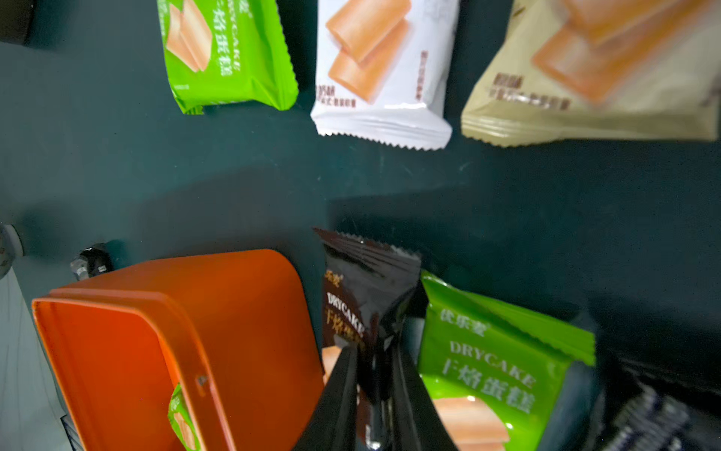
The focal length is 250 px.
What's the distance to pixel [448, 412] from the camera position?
92 mm.
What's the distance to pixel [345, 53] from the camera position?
87 mm.
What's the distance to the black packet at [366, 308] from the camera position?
84 mm.
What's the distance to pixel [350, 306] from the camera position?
89 mm.
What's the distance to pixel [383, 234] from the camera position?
109 mm.
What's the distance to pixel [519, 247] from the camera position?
87 mm.
